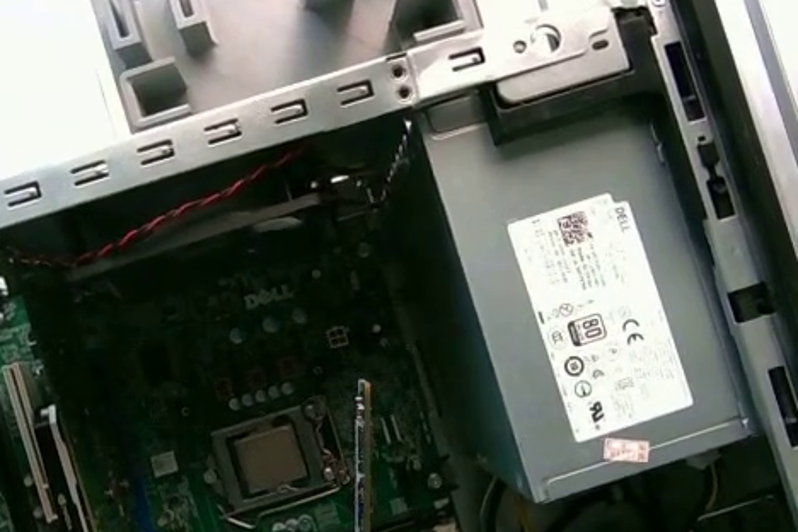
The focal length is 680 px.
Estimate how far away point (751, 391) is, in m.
0.228
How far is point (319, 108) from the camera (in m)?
0.215
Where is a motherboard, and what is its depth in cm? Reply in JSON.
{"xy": [156, 408], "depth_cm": 36.8}
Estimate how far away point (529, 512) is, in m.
0.377
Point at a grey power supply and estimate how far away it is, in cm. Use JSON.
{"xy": [584, 372], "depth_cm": 22.8}
